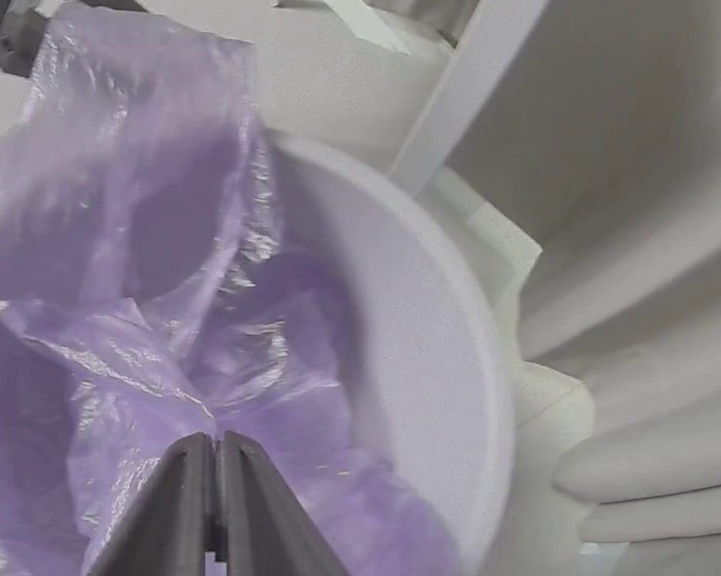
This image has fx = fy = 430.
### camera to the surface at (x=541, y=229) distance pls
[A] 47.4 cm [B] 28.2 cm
A

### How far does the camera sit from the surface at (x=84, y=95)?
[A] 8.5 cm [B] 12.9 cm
B

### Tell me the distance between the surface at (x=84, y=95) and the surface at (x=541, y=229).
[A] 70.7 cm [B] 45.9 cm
B

